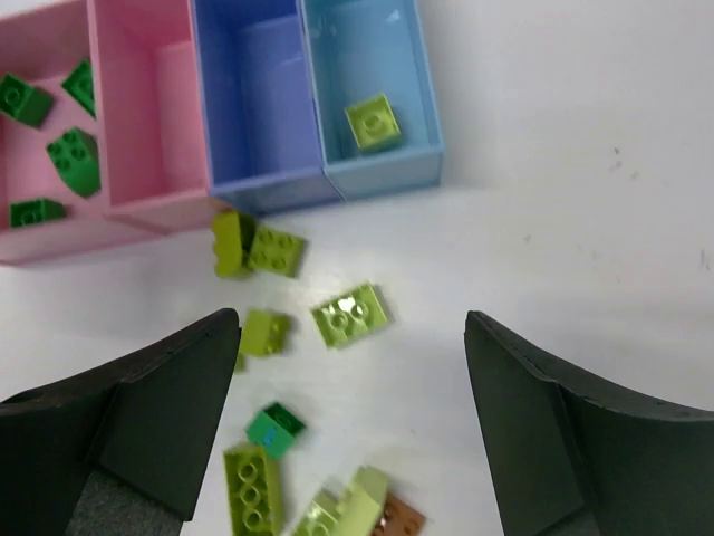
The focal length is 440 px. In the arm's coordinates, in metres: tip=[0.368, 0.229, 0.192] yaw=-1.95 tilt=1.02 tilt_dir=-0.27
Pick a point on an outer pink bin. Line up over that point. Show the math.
Outer pink bin: pixel (42, 41)
Spot straight below the gripper: (402, 325)
Offset right in the image ≈ -0.288 m
Offset up in the image ≈ 0.228 m
Image right, in the arm's axes = (cos(yaw), sin(yaw)) = (cos(-1.95), sin(-1.95)) = (-0.370, -0.929)
Image up, in the arm's axes = (-sin(yaw), cos(yaw)) = (0.929, -0.370)
Move = offset right * image right + offset up * image up = -0.288 * (-0.370, -0.929) + 0.228 * (0.929, -0.370) = (0.318, 0.183) m
Goal = tip + move = (0.368, 0.229) + (0.318, 0.183) = (0.686, 0.412) m
Length of the move = sqrt(0.318^2 + 0.183^2) = 0.367 m
Lined up to begin with (within 0.02 m)? 0.367 >= 0.02, so no
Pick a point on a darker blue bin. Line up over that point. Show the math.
Darker blue bin: pixel (266, 164)
Spot straight below the gripper: (402, 325)
Offset right in the image ≈ -0.107 m
Offset up in the image ≈ 0.126 m
Image right, in the arm's axes = (cos(yaw), sin(yaw)) = (cos(-1.95), sin(-1.95)) = (-0.370, -0.929)
Image up, in the arm's axes = (-sin(yaw), cos(yaw)) = (0.929, -0.370)
Move = offset right * image right + offset up * image up = -0.107 * (-0.370, -0.929) + 0.126 * (0.929, -0.370) = (0.157, 0.053) m
Goal = tip + move = (0.368, 0.229) + (0.157, 0.053) = (0.525, 0.282) m
Length of the move = sqrt(0.157^2 + 0.053^2) = 0.166 m
Lined up to begin with (within 0.02 m)? 0.166 >= 0.02, so no
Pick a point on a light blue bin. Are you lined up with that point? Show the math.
Light blue bin: pixel (365, 44)
Spot straight below the gripper: (402, 325)
Offset right in the image ≈ -0.027 m
Offset up in the image ≈ 0.222 m
Image right, in the arm's axes = (cos(yaw), sin(yaw)) = (cos(-1.95), sin(-1.95)) = (-0.370, -0.929)
Image up, in the arm's axes = (-sin(yaw), cos(yaw)) = (0.929, -0.370)
Move = offset right * image right + offset up * image up = -0.027 * (-0.370, -0.929) + 0.222 * (0.929, -0.370) = (0.216, -0.057) m
Goal = tip + move = (0.368, 0.229) + (0.216, -0.057) = (0.584, 0.172) m
Length of the move = sqrt(0.216^2 + (-0.057)^2) = 0.223 m
Lined up (within 0.02 m)? 0.223 >= 0.02, so no
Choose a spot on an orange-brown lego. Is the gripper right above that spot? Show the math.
Orange-brown lego: pixel (399, 519)
Spot straight below the gripper: (402, 325)
Offset right in the image ≈ -0.002 m
Offset up in the image ≈ -0.132 m
Image right, in the arm's axes = (cos(yaw), sin(yaw)) = (cos(-1.95), sin(-1.95)) = (-0.370, -0.929)
Image up, in the arm's axes = (-sin(yaw), cos(yaw)) = (0.929, -0.370)
Move = offset right * image right + offset up * image up = -0.002 * (-0.370, -0.929) + (-0.132) * (0.929, -0.370) = (-0.122, 0.051) m
Goal = tip + move = (0.368, 0.229) + (-0.122, 0.051) = (0.246, 0.280) m
Length of the move = sqrt((-0.122)^2 + 0.051^2) = 0.132 m
Lined up (within 0.02 m)? 0.132 >= 0.02, so no
